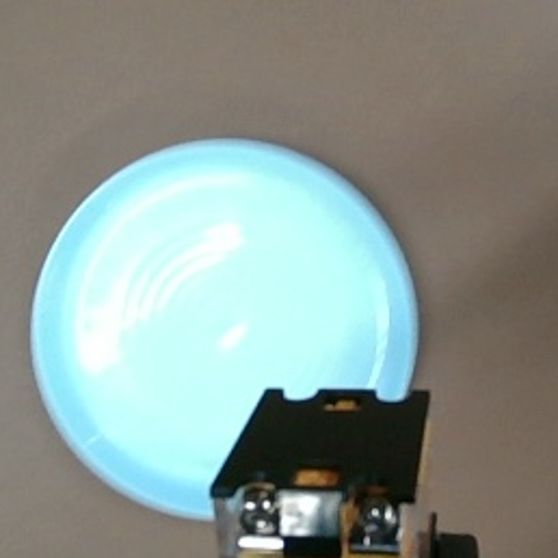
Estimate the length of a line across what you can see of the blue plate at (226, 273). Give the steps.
Physical size ≈ 18.8 cm
Edges: (50, 417), (375, 211)
Size in the image = sqrt((375 - 50)^2 + (417 - 211)^2) = 385 px
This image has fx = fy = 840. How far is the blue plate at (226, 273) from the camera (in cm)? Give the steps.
Depth = focal length * physical size / size in the image = 840 * 18.8 / 385 = 41.0 cm
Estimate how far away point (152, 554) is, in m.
0.435
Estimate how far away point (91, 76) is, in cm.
41.3
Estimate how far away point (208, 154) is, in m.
0.406
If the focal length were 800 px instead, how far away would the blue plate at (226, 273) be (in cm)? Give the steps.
Depth = focal length * physical size / size in the image = 800 * 18.8 / 385 = 39.1 cm
